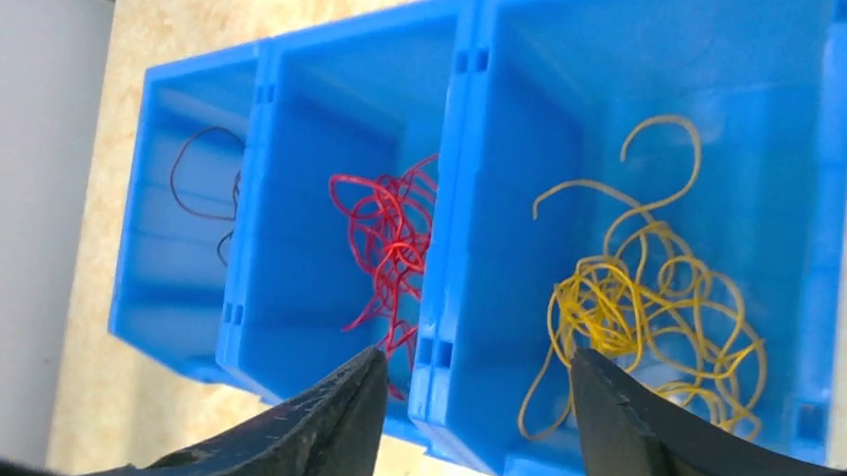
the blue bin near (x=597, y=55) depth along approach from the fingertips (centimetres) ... 18.2
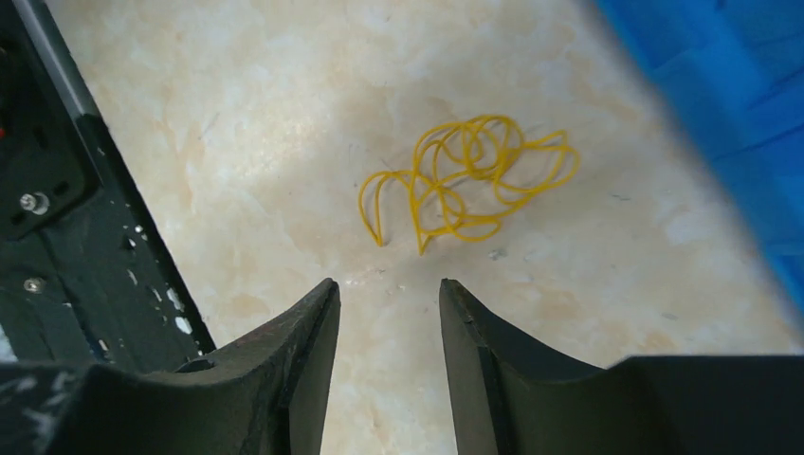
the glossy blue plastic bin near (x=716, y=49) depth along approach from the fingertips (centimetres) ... 5.9
